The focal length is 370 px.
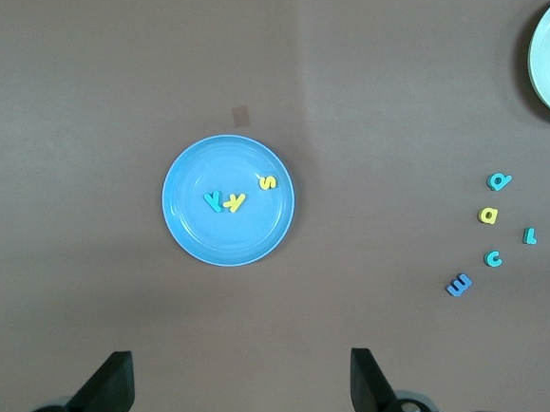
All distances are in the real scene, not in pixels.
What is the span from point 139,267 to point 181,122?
0.237 metres

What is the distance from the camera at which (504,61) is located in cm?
56.9

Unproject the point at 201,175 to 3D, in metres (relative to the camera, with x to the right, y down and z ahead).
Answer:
(-0.112, -0.047, 0.564)

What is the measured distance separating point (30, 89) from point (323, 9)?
45.5cm

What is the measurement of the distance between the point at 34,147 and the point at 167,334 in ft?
1.177

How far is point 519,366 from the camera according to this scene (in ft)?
2.018

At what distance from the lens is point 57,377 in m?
0.590

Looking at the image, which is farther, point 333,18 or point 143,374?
point 143,374

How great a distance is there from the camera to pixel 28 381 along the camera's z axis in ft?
1.931

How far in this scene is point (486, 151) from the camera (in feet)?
1.906

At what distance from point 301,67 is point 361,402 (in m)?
0.511

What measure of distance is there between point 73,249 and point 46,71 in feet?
0.894

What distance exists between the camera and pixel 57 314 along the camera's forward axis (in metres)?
0.580

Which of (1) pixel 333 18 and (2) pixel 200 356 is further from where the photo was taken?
(2) pixel 200 356

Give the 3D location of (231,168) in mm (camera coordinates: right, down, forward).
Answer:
(-67, -57, 565)

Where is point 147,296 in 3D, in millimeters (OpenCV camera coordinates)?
(-205, 146, 583)

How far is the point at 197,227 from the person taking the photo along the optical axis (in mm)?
570

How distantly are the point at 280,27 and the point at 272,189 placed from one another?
241mm

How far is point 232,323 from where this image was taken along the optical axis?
0.591m

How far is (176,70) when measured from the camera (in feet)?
1.816

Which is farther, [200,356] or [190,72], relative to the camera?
[200,356]
